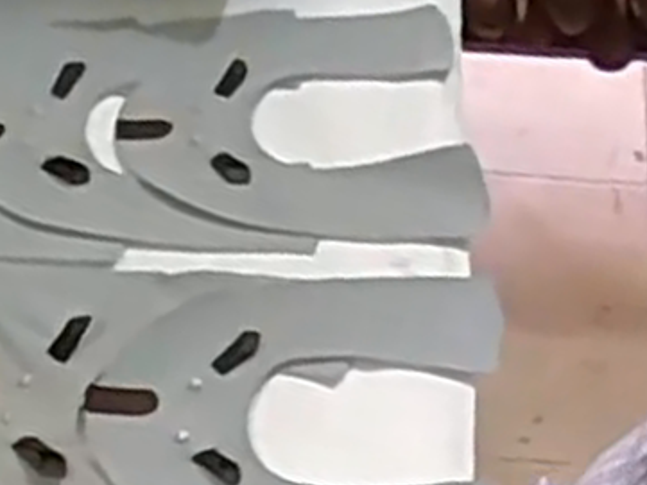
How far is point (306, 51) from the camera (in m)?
0.659
